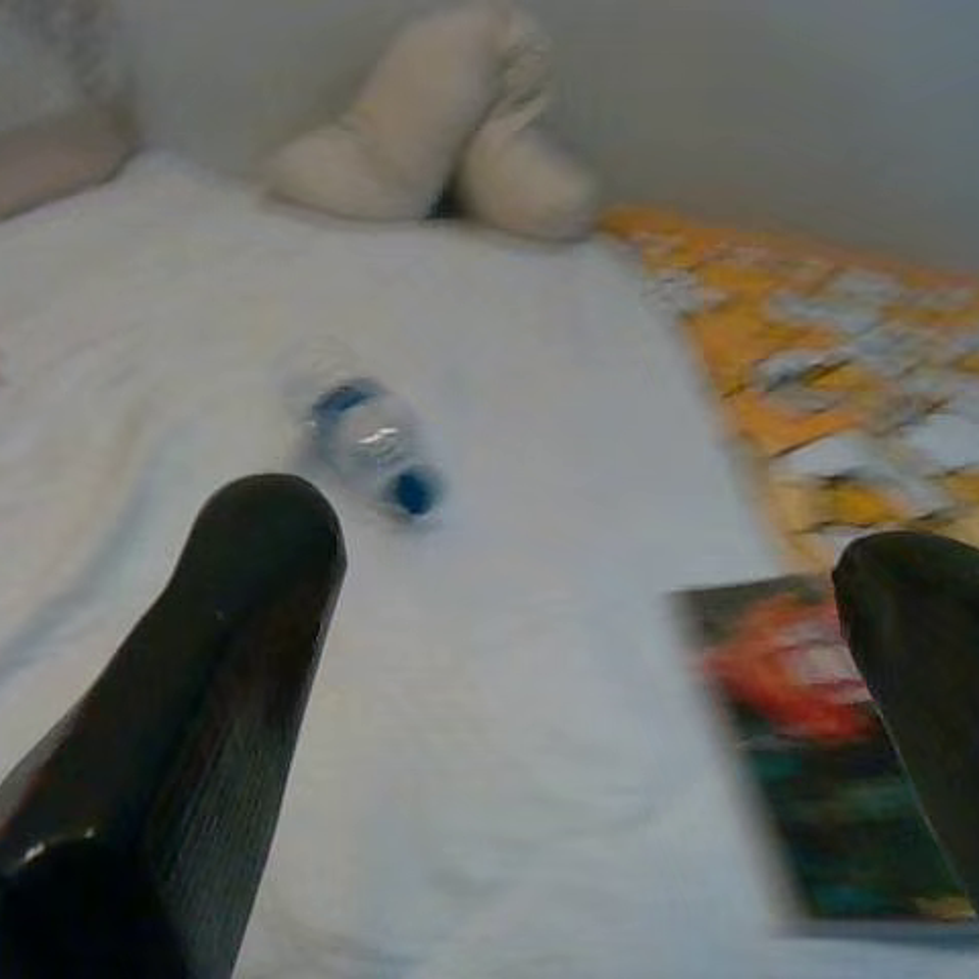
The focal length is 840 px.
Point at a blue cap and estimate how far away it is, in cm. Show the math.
Position in the image: (415, 490)
Endpoints: (398, 508), (433, 474)
Size in the image = √((433 − 398)² + (508 − 474)²) = 49 px
Real size ≈ 3.0 cm
Depth = focal length × real size / size in the image = 840 × 3.0 / 49 = 51.4 cm
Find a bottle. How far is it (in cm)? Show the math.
Position in the image: (359, 427)
Endpoints: (334, 468), (401, 402)
Size in the image = √((401 − 334)² + (468 − 402)²) = 94 px
Real size ≈ 6.4 cm
Depth = focal length × real size / size in the image = 840 × 6.4 / 94 = 57.2 cm
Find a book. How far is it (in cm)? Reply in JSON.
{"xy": [859, 857], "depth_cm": 35.5}
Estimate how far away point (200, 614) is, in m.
0.072
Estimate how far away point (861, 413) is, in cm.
78.9
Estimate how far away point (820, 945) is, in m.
0.333
